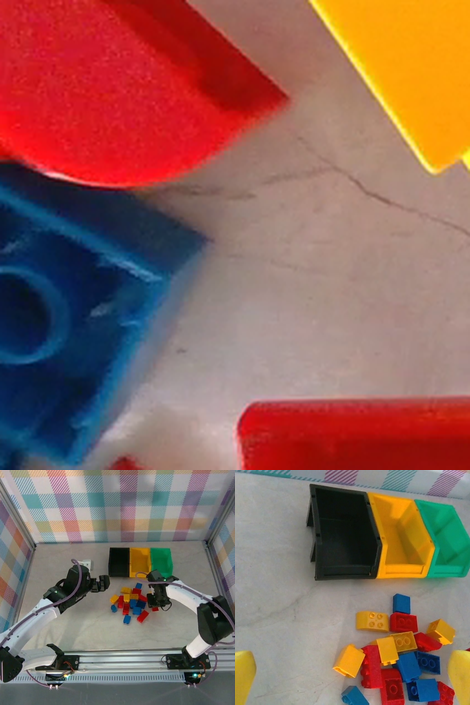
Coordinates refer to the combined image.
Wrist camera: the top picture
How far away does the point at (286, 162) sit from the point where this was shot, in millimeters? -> 126
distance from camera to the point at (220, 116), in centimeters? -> 9.6
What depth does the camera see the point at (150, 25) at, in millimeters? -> 101
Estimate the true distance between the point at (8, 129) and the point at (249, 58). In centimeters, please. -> 3.7
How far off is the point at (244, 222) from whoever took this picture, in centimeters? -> 13.0
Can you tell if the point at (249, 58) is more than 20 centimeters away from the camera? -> Nope
